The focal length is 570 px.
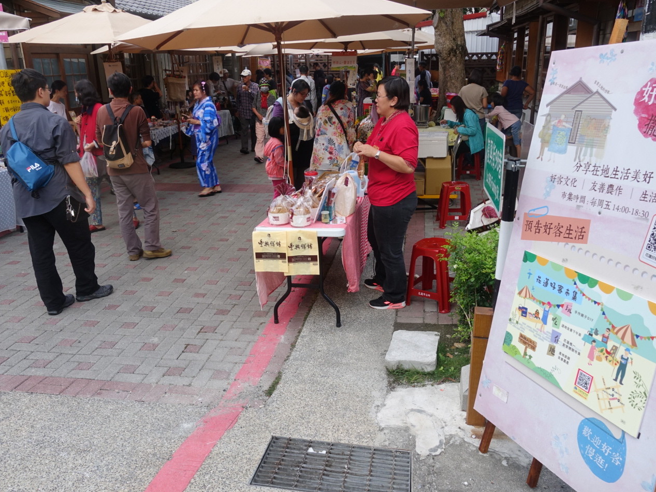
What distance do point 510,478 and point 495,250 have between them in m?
1.59

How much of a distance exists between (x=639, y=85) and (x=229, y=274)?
14.7 ft

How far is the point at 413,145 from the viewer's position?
424 centimetres

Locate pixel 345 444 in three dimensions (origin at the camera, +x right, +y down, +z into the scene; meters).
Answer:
(0.10, 1.12, 3.18)

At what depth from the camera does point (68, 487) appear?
9.50 feet

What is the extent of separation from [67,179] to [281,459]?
3.22m

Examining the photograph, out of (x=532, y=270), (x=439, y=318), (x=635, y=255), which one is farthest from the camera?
(x=439, y=318)

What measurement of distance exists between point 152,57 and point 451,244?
45.8 feet

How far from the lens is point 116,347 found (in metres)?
4.39

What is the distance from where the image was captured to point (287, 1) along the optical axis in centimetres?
449

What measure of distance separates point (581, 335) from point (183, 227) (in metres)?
6.21

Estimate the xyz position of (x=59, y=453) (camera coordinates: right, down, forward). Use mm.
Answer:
(-1510, 1166, 3170)

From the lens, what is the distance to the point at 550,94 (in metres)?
2.48

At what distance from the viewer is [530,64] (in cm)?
1582

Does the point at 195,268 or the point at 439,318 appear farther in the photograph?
the point at 195,268

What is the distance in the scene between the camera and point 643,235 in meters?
2.04

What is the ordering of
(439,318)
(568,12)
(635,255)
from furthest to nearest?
(568,12) → (439,318) → (635,255)

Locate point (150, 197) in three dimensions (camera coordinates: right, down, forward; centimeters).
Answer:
(-194, -53, 619)

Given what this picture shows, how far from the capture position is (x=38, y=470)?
3.03m

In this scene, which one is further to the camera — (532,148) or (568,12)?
(568,12)

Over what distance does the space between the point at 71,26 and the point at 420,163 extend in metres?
5.20

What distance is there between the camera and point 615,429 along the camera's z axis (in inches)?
84.1

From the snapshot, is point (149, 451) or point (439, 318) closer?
point (149, 451)
